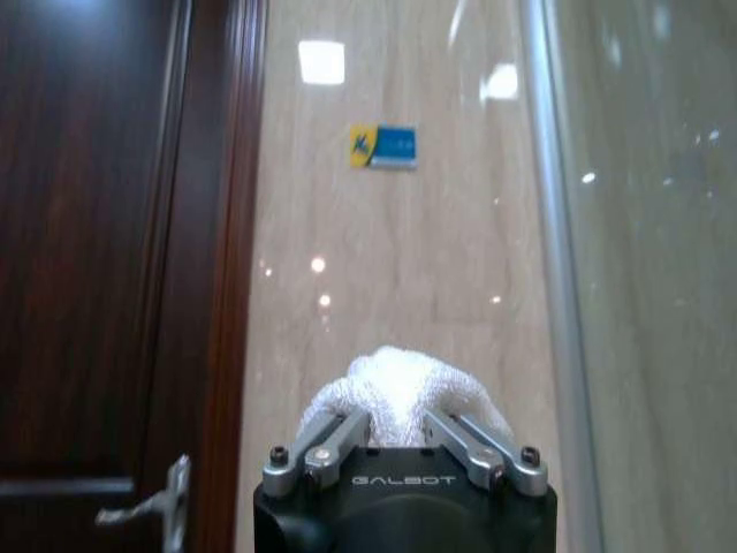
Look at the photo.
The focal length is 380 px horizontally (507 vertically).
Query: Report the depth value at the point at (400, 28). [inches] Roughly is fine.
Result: 29in
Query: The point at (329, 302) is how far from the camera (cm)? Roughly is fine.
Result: 60cm
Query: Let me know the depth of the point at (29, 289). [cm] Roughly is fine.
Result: 66cm
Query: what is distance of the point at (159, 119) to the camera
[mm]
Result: 747mm
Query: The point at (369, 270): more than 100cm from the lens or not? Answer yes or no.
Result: No
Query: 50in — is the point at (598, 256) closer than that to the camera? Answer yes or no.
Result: Yes
